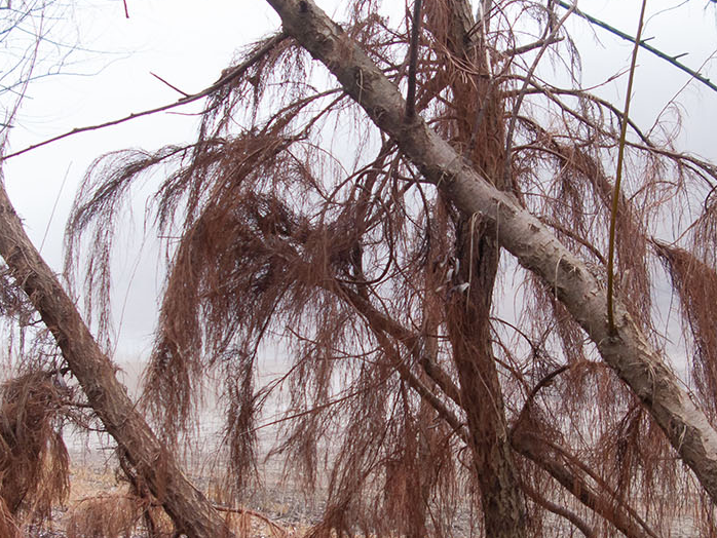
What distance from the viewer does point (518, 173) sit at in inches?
75.6

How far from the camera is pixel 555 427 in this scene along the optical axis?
1.95 meters

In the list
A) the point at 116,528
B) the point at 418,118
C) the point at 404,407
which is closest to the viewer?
the point at 418,118

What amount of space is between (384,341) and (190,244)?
47cm

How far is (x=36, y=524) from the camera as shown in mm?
3220

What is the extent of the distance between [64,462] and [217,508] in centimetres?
55

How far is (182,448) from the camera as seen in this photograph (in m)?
2.63

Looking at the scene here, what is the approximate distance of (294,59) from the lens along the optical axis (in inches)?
82.1

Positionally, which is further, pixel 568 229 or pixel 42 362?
pixel 42 362

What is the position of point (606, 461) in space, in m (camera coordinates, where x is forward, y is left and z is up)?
(1.89, -0.55, -0.43)

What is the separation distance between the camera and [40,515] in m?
3.03

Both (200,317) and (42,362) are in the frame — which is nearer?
(200,317)

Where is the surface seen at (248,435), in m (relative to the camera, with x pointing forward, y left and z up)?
(2.27, 0.28, -0.43)

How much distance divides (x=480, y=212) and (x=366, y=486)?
83cm

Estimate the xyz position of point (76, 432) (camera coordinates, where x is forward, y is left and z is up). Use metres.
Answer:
(3.11, 0.97, -0.57)

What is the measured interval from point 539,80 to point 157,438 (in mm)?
1748

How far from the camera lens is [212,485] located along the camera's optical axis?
2.61m

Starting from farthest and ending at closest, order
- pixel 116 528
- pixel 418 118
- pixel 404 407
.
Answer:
pixel 116 528, pixel 404 407, pixel 418 118

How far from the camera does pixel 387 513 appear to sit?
6.42ft

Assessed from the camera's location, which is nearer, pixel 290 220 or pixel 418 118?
pixel 418 118

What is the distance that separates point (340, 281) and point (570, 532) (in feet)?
2.73

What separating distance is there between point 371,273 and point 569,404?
542 mm

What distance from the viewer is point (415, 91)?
1581 millimetres
